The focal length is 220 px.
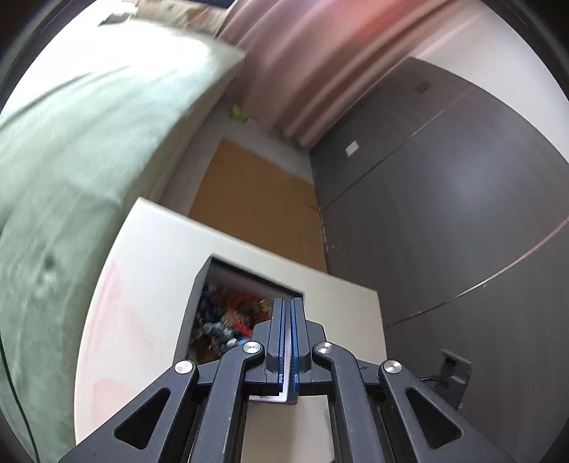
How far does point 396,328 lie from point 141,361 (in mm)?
757

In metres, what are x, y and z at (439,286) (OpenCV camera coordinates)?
(0.501, 0.126, 0.584)

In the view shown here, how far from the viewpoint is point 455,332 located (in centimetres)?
47.9

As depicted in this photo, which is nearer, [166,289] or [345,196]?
[166,289]

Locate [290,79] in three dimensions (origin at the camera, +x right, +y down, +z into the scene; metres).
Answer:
(0.026, -1.058, 1.084)

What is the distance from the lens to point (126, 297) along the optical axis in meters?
0.165

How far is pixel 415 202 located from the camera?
0.754 meters

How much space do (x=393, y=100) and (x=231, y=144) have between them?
1014 mm

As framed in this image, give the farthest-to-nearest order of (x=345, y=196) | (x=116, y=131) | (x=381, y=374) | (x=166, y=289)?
(x=345, y=196)
(x=116, y=131)
(x=166, y=289)
(x=381, y=374)

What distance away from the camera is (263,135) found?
4.570 ft

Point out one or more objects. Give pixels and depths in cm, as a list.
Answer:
- box [199,295]: 16.1 cm

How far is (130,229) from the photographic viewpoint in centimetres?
19.7

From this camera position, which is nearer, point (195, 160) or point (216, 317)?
point (216, 317)

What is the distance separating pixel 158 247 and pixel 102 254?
2.82 inches

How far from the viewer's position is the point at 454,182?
612 mm

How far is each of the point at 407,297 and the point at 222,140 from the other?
119.7 centimetres

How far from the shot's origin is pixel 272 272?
29.3 cm

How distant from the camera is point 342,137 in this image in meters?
1.328
